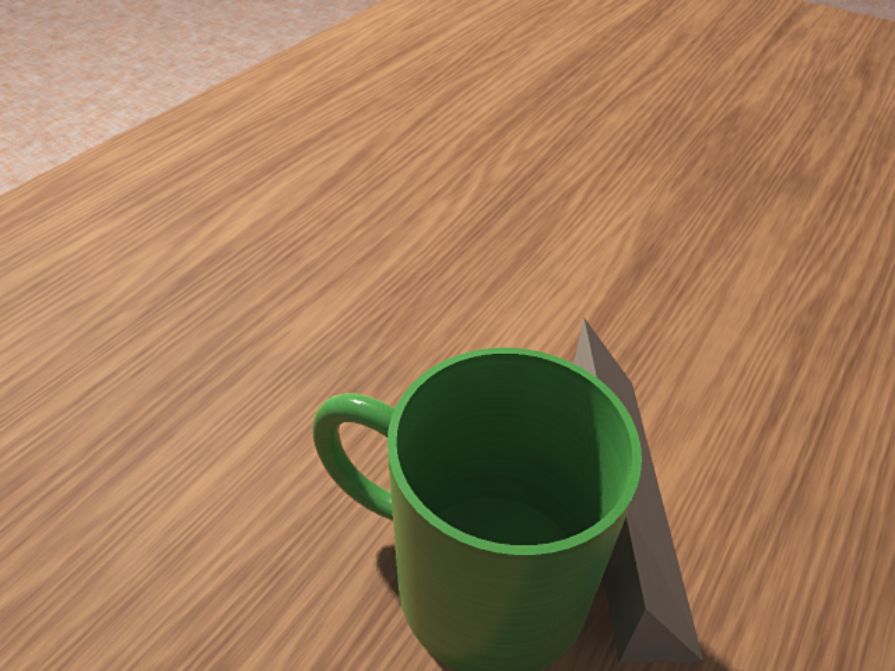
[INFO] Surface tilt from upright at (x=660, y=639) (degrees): 0
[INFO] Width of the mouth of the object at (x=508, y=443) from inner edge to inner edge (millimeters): 72
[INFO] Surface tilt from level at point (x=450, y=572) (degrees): 90
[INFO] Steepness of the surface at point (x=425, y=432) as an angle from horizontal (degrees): 90
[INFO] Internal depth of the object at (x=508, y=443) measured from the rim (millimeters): 89
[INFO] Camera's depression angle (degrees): 45
